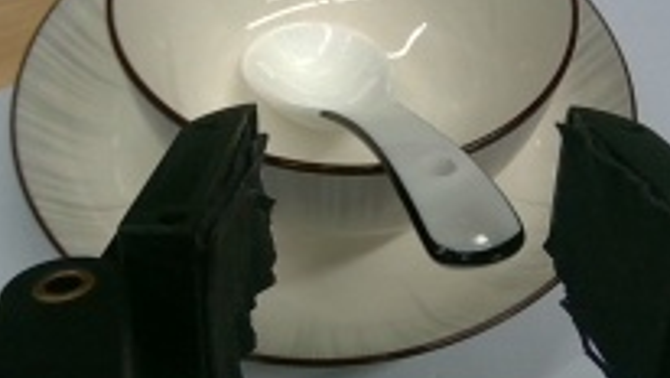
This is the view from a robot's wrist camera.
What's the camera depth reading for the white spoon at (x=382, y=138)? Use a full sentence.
The distance from the camera to the white spoon at (x=382, y=138) is 14 cm.

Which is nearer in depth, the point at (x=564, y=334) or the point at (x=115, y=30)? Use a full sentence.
Checking the point at (x=564, y=334) against the point at (x=115, y=30), the one with less depth is the point at (x=115, y=30).

